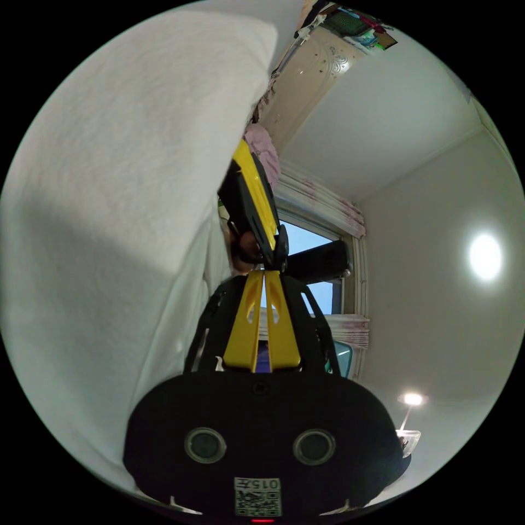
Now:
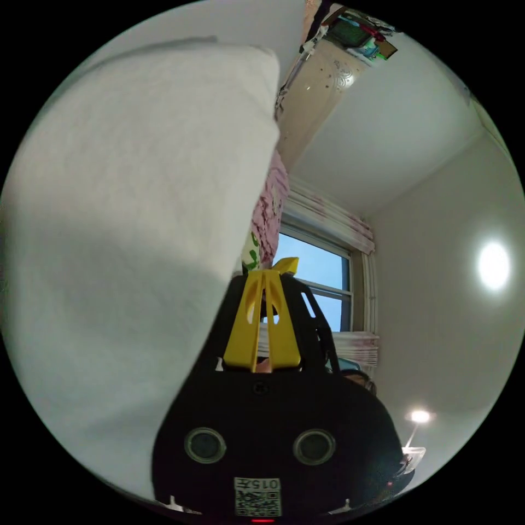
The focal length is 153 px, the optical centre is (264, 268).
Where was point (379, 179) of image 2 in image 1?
[372, 164]
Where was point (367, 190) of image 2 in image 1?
[359, 174]
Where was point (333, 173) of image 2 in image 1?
[325, 156]
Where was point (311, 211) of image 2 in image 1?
[302, 195]
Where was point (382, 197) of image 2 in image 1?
[374, 182]
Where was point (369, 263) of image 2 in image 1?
[360, 247]
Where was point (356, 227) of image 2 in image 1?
[347, 212]
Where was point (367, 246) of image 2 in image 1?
[358, 231]
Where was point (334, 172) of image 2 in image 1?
[326, 156]
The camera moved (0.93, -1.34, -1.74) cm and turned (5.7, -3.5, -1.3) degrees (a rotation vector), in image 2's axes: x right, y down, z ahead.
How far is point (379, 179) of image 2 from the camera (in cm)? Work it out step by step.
In image 1: (372, 164)
Lens distortion: too large to triangulate
Depth ≈ 237.2 cm
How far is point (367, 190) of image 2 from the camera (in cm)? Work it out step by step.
In image 1: (359, 174)
Lens distortion: too large to triangulate
Depth ≈ 274.2 cm
